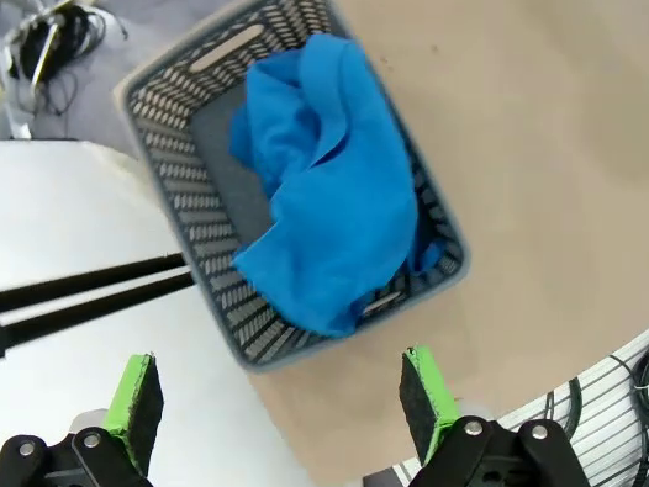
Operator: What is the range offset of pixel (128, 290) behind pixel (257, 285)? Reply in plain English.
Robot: The additional distance from the camera to pixel (128, 290), beyond pixel (257, 285), is 22.1 cm.
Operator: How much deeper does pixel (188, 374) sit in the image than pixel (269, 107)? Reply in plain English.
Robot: Depth-wise, pixel (188, 374) exceeds pixel (269, 107) by 41.6 cm.
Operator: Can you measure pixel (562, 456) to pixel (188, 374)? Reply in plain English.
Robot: The vector from pixel (562, 456) to pixel (188, 374) has a length of 80.2 cm.
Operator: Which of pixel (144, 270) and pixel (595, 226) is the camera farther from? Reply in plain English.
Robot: Ranking pixel (144, 270) and pixel (595, 226) by depth, the farther comes out as pixel (144, 270).
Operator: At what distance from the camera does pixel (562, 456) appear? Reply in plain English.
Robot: The image puts pixel (562, 456) at a depth of 8.7 cm.
